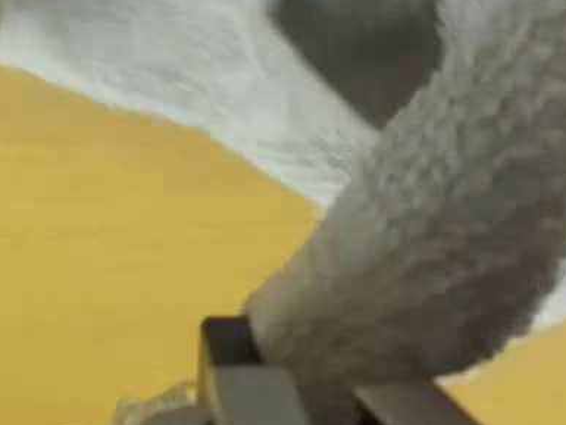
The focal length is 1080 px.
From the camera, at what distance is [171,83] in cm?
29.7

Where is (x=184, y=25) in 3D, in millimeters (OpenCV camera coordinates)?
(-26, -48, 279)

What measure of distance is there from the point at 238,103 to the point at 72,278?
142mm

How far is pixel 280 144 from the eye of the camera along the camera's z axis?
0.311 m

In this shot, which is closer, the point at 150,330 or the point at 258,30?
the point at 258,30

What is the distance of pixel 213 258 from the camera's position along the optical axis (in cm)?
38.7

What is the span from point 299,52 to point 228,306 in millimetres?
154

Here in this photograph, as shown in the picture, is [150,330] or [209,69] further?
[150,330]

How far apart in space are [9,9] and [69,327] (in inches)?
7.44

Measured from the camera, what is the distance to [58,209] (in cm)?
37.6

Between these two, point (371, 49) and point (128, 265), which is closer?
point (371, 49)

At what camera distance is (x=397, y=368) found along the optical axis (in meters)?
0.146

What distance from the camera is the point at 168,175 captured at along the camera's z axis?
354 millimetres

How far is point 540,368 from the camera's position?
424mm

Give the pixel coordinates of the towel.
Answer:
(452,146)

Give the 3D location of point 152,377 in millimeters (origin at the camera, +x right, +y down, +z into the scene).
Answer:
(-57, 72, 465)

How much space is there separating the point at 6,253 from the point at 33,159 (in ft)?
0.205

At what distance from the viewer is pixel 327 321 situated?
14.9 cm
